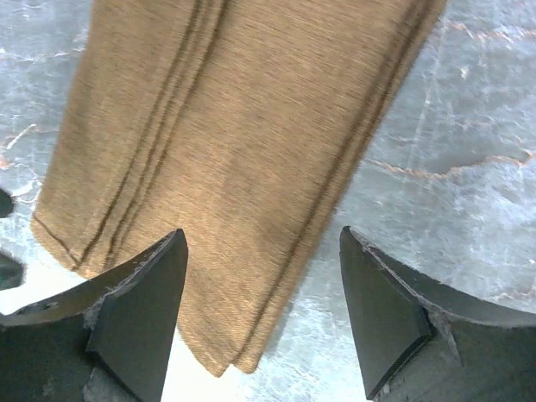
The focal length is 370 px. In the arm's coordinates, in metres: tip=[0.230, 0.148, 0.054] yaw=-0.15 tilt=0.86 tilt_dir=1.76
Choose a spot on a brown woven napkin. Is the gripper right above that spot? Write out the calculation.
Brown woven napkin: at (236, 83)
Spot straight below the gripper: (294, 221)
Error right in the image ≈ -0.031 m
Error up in the image ≈ 0.071 m
Image right, in the arm's axes = (cos(yaw), sin(yaw)) = (cos(-0.15), sin(-0.15)) = (0.989, -0.149)
Image up, in the arm's axes = (-sin(yaw), cos(yaw)) = (0.149, 0.989)
Move = error right × image right + error up × image up = -0.031 × (0.989, -0.149) + 0.071 × (0.149, 0.989) = (-0.020, 0.075) m
Target = tip + move = (0.230, 0.148) + (-0.020, 0.075) = (0.210, 0.223) m
Distance to move = √((-0.020)² + 0.075²) = 0.078 m
Lined up (within 0.02 m)? 0.078 ≥ 0.02, so no
